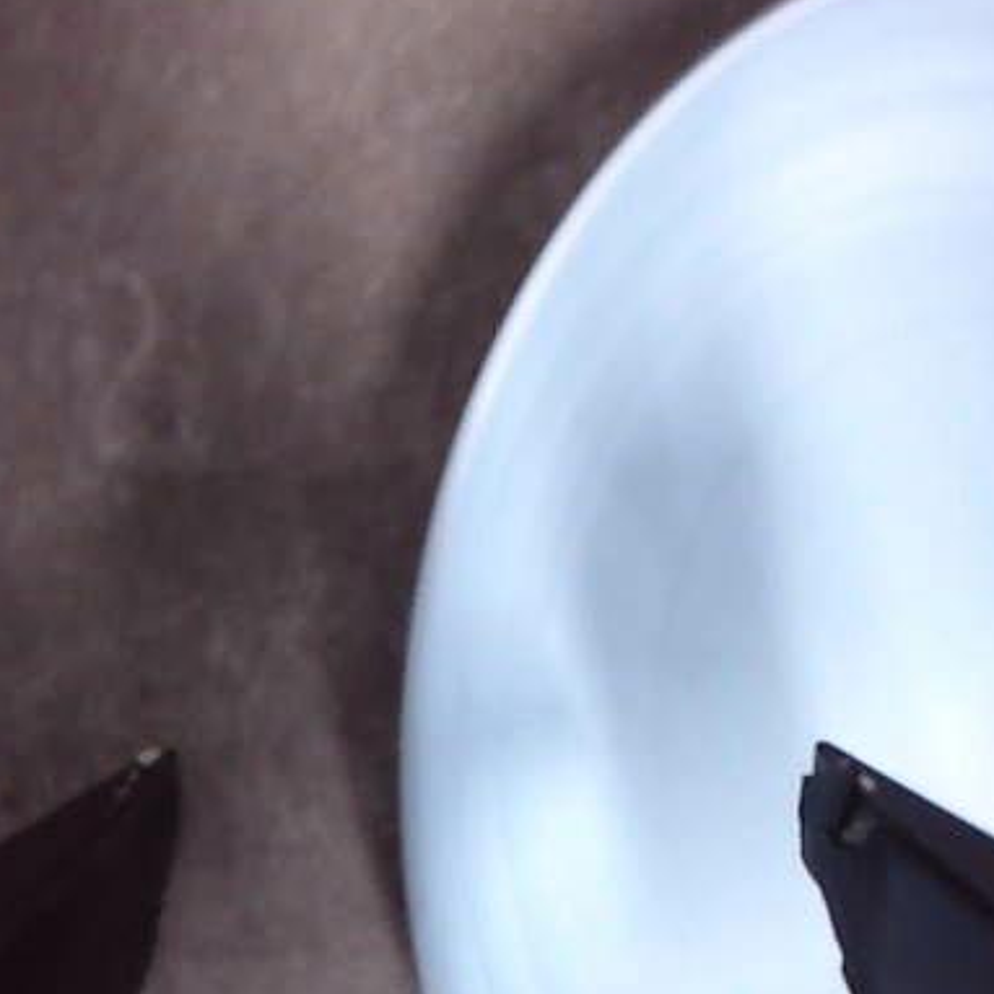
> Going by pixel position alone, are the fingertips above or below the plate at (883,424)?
below
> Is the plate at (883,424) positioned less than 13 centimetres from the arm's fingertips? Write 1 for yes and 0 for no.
1
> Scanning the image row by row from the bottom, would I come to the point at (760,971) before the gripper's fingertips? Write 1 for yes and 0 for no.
1
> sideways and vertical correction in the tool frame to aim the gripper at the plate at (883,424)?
right 5.5 centimetres and up 3.0 centimetres
